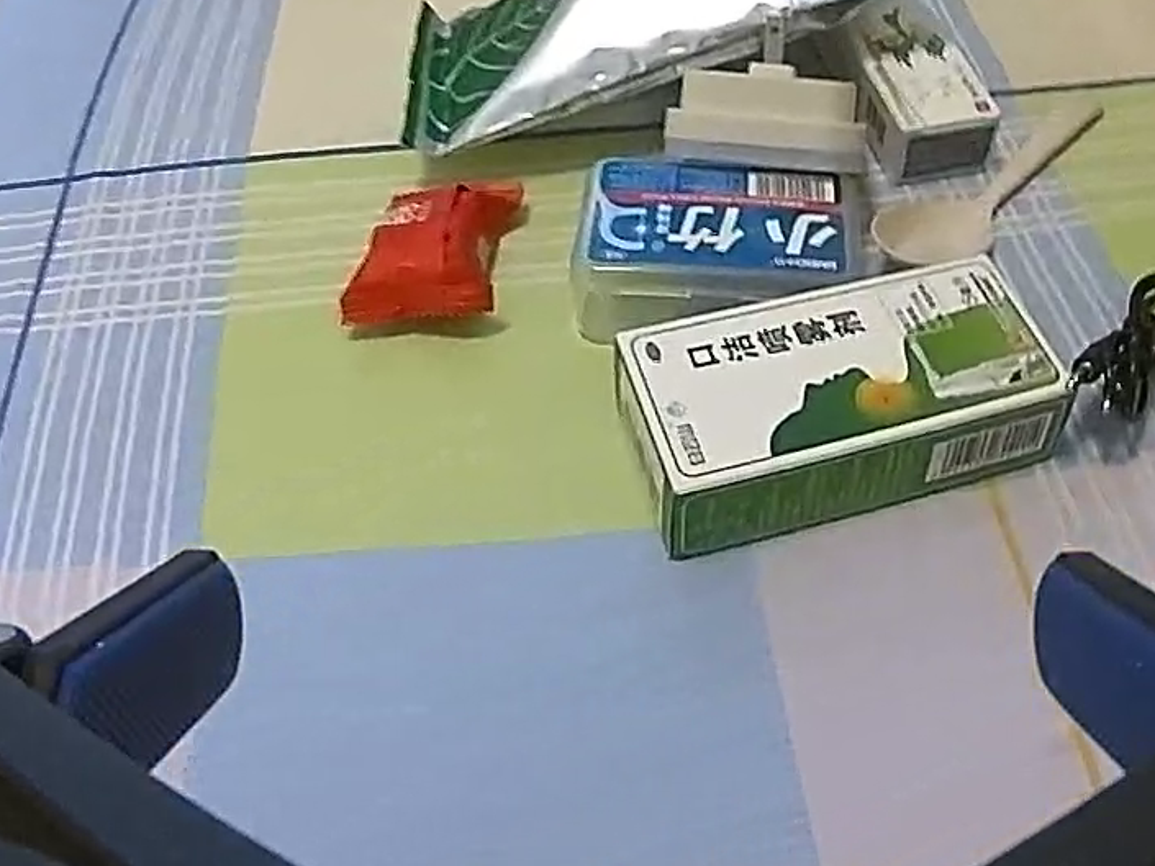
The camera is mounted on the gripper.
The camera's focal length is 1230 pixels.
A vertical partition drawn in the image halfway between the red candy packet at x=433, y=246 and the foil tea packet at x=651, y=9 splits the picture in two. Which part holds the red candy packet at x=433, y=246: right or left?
left
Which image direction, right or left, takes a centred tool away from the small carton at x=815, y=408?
left
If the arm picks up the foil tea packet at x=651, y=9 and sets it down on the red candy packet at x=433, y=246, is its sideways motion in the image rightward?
no
